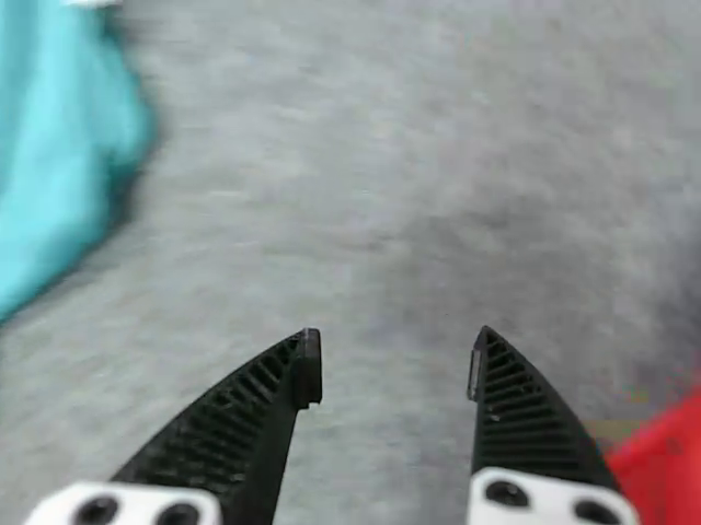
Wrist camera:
<question>Check whether the distance from the camera to pixel (60,34) is below 33 cm.</question>
<answer>yes</answer>
<question>Check whether the distance from the camera to pixel (261,20) is below 39 cm.</question>
<answer>yes</answer>
<question>Check whether the distance from the camera to pixel (328,79) is below 40 cm.</question>
<answer>yes</answer>
<question>Check whether the distance from the camera to pixel (291,254) is below 12 cm.</question>
<answer>no</answer>
<question>Check whether the distance from the camera to pixel (589,272) is below 45 cm.</question>
<answer>yes</answer>
<question>Check whether the distance from the camera to pixel (544,308) is below 50 cm.</question>
<answer>yes</answer>
<question>What's the z-distance of pixel (146,330) from the camera?</question>
<answer>around 19.5 cm</answer>
<question>Using depth, how far is pixel (544,308) from pixel (261,20)?</question>
<answer>around 17.4 cm</answer>
